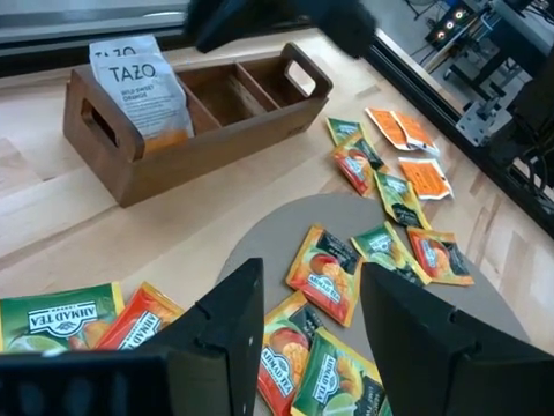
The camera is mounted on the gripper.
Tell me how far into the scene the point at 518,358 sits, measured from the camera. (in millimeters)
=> 57mm.
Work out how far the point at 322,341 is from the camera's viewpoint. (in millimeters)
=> 274mm.
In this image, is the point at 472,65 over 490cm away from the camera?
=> No.
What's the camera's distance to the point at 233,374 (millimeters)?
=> 67mm.
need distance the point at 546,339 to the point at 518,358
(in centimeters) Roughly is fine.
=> 47cm.
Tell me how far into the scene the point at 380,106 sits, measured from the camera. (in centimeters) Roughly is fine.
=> 57cm.
